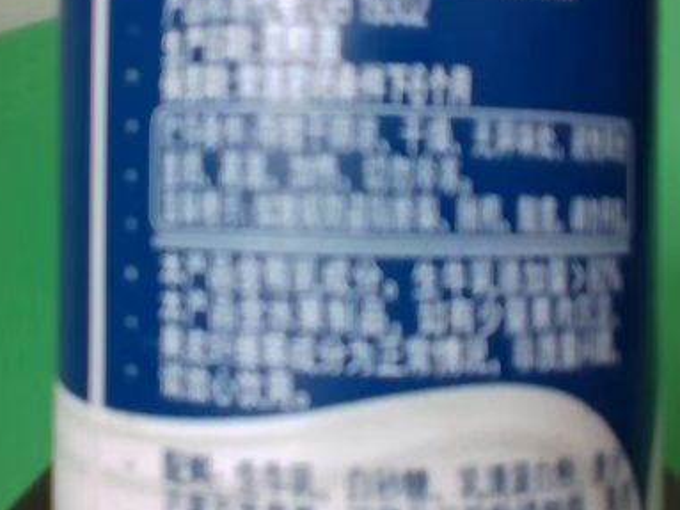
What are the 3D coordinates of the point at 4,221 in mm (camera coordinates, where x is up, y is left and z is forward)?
(16, 162, 517)

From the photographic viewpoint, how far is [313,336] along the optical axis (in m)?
0.071

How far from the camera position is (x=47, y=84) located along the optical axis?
58.5cm

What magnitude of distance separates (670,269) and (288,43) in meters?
0.329

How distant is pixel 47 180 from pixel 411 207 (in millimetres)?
481

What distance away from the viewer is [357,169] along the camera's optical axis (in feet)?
0.231

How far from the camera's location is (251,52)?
7.1cm

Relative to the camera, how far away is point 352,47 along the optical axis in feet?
0.231

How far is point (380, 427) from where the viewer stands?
71 mm

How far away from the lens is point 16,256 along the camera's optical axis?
1.626 ft

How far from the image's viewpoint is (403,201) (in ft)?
0.233

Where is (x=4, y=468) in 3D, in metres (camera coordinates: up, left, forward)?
(-0.082, 0.129, 0.413)

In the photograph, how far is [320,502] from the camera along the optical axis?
0.233 feet

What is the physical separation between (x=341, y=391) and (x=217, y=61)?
23mm

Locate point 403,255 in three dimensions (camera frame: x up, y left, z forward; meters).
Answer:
(0.000, -0.004, 0.071)
